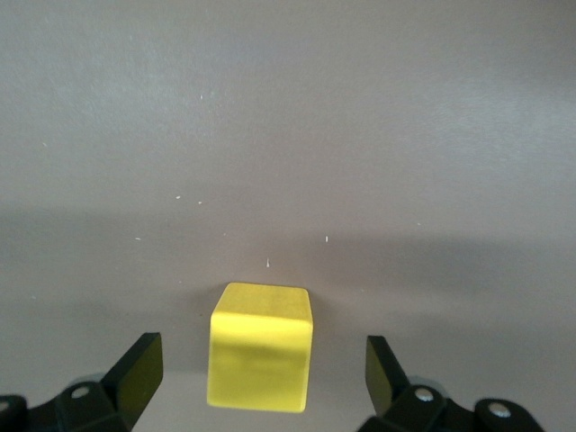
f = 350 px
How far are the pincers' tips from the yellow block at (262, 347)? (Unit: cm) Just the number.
0.3
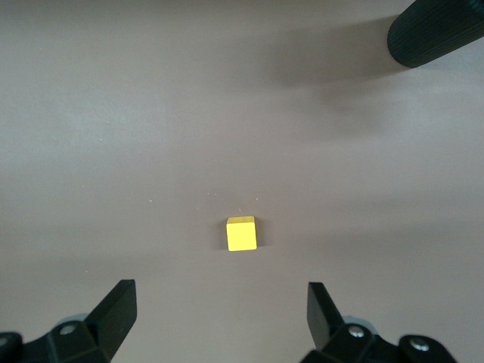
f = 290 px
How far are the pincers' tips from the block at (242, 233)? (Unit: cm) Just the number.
34.1
